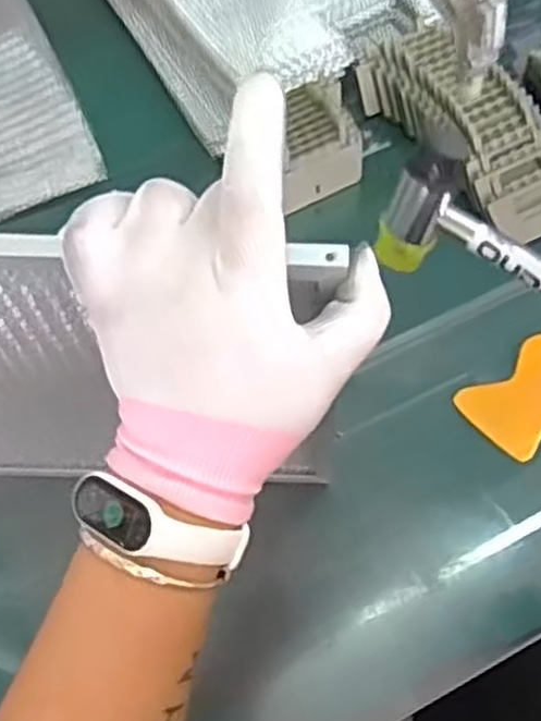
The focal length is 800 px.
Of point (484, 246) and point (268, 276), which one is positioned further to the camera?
point (484, 246)

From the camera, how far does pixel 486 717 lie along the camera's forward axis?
2.150 ft

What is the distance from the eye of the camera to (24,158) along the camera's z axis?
0.673 m

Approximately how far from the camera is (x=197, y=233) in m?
0.297

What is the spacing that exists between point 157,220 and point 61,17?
2.188ft

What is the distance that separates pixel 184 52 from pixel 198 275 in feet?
1.657

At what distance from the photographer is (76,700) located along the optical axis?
307mm

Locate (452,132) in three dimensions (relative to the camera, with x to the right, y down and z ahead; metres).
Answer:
(0.154, -0.182, 0.700)

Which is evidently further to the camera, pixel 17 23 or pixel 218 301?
pixel 17 23

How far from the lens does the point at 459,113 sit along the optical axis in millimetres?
688

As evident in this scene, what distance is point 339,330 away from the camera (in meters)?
0.322

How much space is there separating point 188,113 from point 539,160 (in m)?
0.298

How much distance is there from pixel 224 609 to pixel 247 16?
49.0 centimetres

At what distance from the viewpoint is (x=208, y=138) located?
2.359 ft

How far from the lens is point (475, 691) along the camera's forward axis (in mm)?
665

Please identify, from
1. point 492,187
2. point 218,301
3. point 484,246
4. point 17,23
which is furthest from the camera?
point 17,23

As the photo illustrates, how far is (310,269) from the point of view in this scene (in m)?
0.319

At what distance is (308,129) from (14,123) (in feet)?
0.755

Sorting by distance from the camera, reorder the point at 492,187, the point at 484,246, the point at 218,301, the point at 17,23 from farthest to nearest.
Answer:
1. the point at 17,23
2. the point at 492,187
3. the point at 484,246
4. the point at 218,301

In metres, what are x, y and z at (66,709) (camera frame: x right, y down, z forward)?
(-0.081, 0.141, 0.307)

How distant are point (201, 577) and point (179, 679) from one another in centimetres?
4.5

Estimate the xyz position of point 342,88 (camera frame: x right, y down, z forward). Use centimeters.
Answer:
(6.4, -21.8, 71.5)
